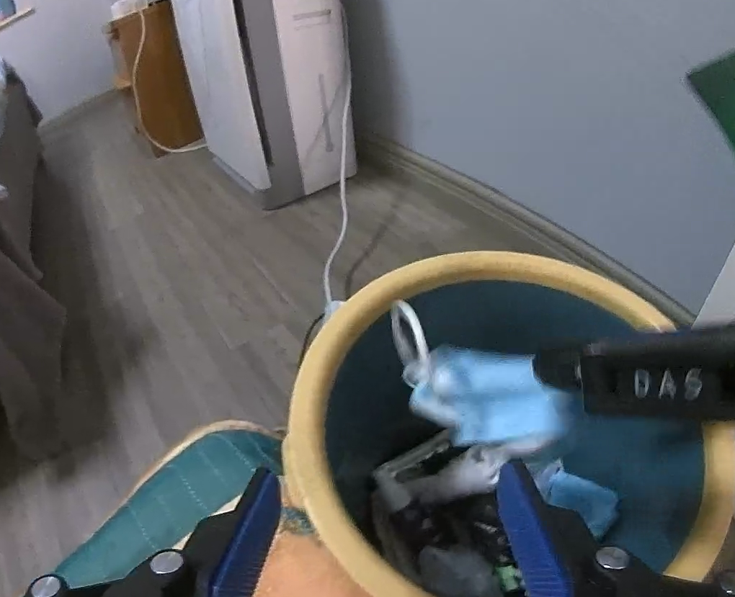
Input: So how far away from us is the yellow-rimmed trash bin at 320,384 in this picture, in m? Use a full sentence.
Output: Along the camera's viewing axis, the yellow-rimmed trash bin at 320,384 is 0.233 meters out.
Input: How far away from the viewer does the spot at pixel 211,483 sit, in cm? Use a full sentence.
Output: Along the camera's viewing axis, the spot at pixel 211,483 is 22.4 centimeters out.
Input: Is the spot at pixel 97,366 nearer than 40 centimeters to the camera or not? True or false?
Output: False.
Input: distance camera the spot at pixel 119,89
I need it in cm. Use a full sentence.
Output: The distance from the camera to the spot at pixel 119,89 is 121.2 centimeters.
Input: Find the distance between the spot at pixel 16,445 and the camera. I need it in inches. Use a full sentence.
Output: Looking through the camera, the spot at pixel 16,445 is about 20.7 inches away.
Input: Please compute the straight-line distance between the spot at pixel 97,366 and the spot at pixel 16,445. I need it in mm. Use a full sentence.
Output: Taking depth into account, the spot at pixel 97,366 and the spot at pixel 16,445 are 203 millimeters apart.
